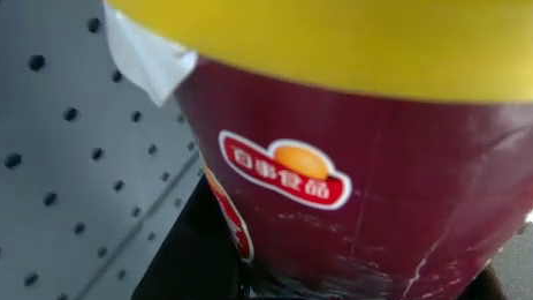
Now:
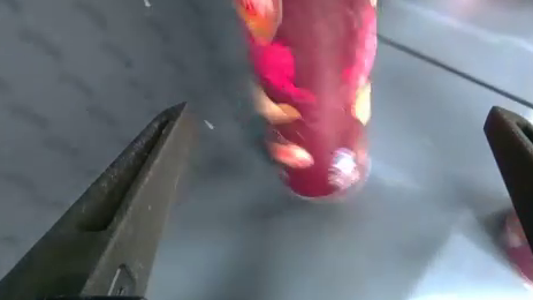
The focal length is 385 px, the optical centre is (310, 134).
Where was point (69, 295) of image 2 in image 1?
on the gripper
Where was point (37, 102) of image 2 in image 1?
out of view
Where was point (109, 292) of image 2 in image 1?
on the gripper
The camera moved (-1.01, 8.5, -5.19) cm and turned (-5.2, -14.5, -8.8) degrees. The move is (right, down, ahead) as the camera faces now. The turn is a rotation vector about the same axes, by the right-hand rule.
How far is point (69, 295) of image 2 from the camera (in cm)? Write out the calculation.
In image 1: it moves with the camera, so can't triangulate
Estimated depth ≈ 6.6 cm
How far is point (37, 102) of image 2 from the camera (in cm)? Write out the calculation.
In image 1: out of view, so can't triangulate
Estimated depth ≈ 18.1 cm
